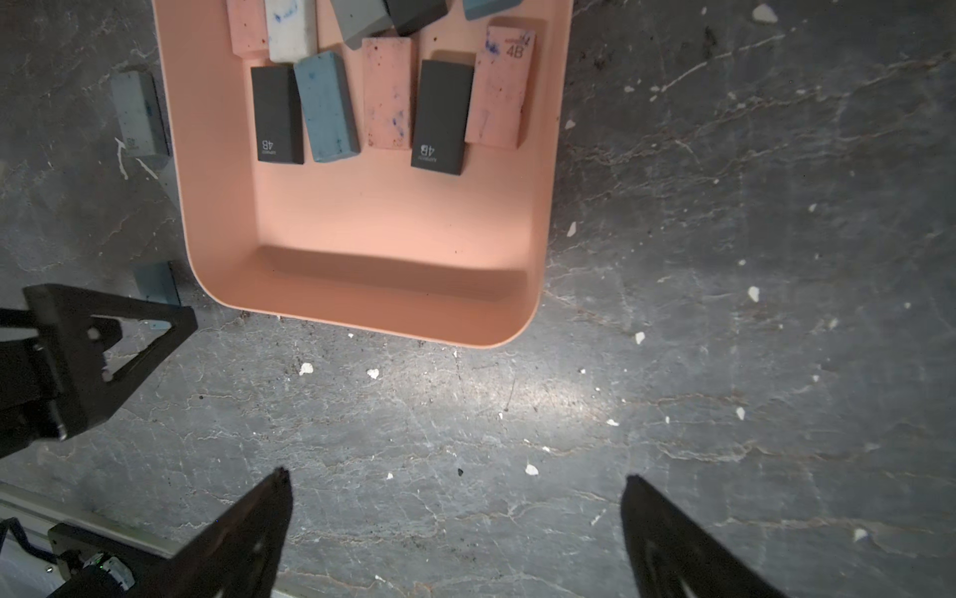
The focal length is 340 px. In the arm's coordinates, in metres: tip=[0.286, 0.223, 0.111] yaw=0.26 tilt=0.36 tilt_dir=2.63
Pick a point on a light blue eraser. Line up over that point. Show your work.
Light blue eraser: at (320, 71)
Spot straight below the gripper: (510, 354)
Offset right in the picture ~ -0.100 m
Offset up in the picture ~ 0.139 m
Picture right, in the arm's axes = (cos(yaw), sin(yaw)) = (cos(0.26), sin(0.26)) = (0.966, 0.257)
Picture up, in the arm's axes = (-sin(yaw), cos(yaw)) = (-0.257, 0.966)
Move = offset right * picture right + offset up * picture up = -0.100 * (0.966, 0.257) + 0.139 * (-0.257, 0.966) = (-0.132, 0.109) m
New position = tip + move = (0.286, 0.223) + (-0.132, 0.109) = (0.154, 0.332) m
Distance to move = sqrt((-0.132)**2 + 0.109**2) = 0.171 m
Lined up before moving (within 0.02 m)? 0.171 >= 0.02, so no
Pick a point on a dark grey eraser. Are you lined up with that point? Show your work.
Dark grey eraser: at (134, 88)
Spot straight below the gripper: (510, 354)
Offset right in the picture ~ -0.235 m
Offset up in the picture ~ 0.144 m
Picture right, in the arm's axes = (cos(yaw), sin(yaw)) = (cos(0.26), sin(0.26)) = (0.966, 0.257)
Picture up, in the arm's axes = (-sin(yaw), cos(yaw)) = (-0.257, 0.966)
Move = offset right * picture right + offset up * picture up = -0.235 * (0.966, 0.257) + 0.144 * (-0.257, 0.966) = (-0.264, 0.079) m
New position = tip + move = (0.286, 0.223) + (-0.264, 0.079) = (0.022, 0.302) m
Distance to move = sqrt((-0.264)**2 + 0.079**2) = 0.276 m
Lined up (within 0.02 m)? 0.276 >= 0.02, so no
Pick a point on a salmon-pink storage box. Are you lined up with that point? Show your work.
Salmon-pink storage box: at (366, 241)
Spot straight below the gripper: (510, 354)
Offset right in the picture ~ -0.086 m
Offset up in the picture ~ 0.058 m
Picture right, in the arm's axes = (cos(yaw), sin(yaw)) = (cos(0.26), sin(0.26)) = (0.966, 0.257)
Picture up, in the arm's axes = (-sin(yaw), cos(yaw)) = (-0.257, 0.966)
Move = offset right * picture right + offset up * picture up = -0.086 * (0.966, 0.257) + 0.058 * (-0.257, 0.966) = (-0.098, 0.034) m
New position = tip + move = (0.286, 0.223) + (-0.098, 0.034) = (0.188, 0.257) m
Distance to move = sqrt((-0.098)**2 + 0.034**2) = 0.104 m
Lined up (within 0.02 m)? 0.104 >= 0.02, so no
